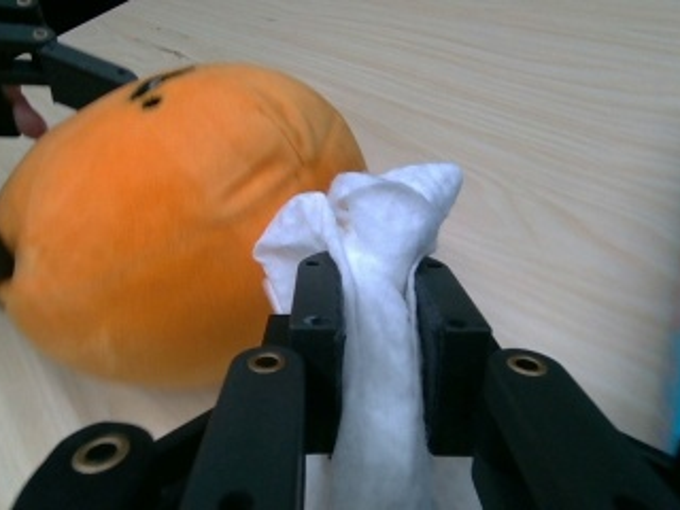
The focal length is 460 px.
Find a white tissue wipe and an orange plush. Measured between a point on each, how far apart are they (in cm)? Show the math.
White tissue wipe: at (370, 222), depth ≈ 10.3 cm
Orange plush: at (143, 196), depth ≈ 12.9 cm
Offset across the image ≈ 6.2 cm
Depth offset = 12.9 - 10.3 = 2.6 cm
Distance = √(offset across the image² + depth offset²) = √(6.2² + 2.6²) = 6.7 cm
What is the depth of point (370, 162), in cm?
24.9
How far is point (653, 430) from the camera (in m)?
0.139
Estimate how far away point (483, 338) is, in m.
0.073
